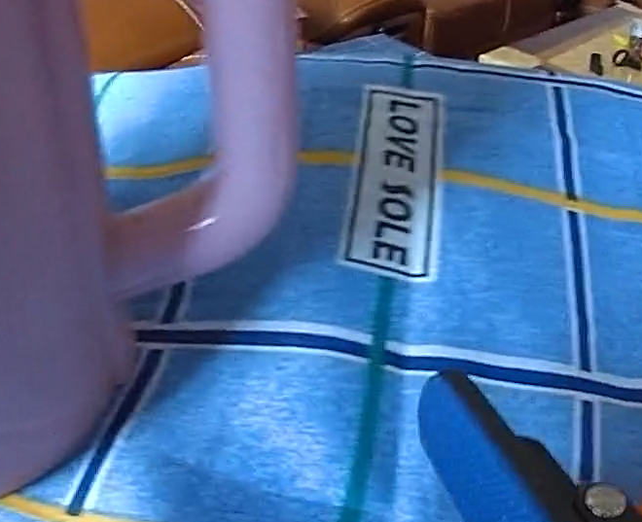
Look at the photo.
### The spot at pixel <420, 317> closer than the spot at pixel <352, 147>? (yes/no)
yes

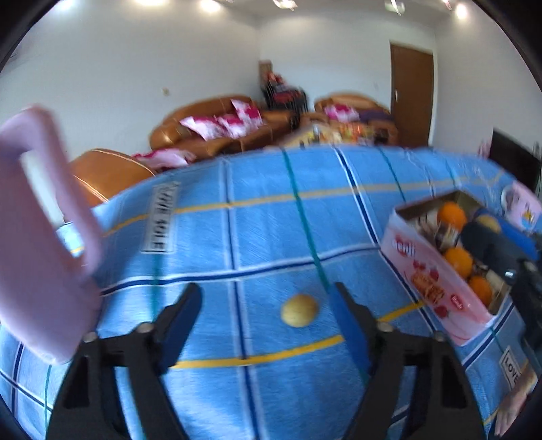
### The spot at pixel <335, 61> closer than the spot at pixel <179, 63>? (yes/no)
no

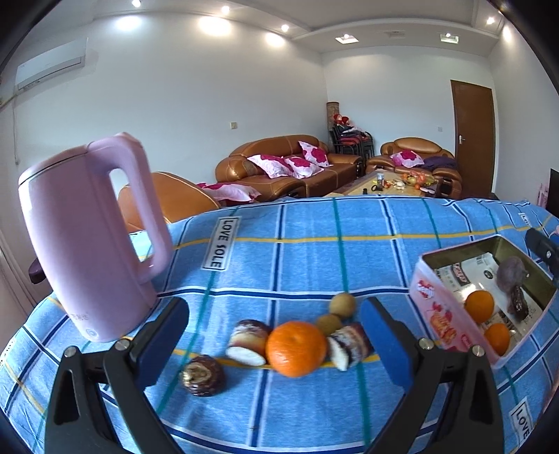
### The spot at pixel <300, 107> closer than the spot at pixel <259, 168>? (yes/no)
no

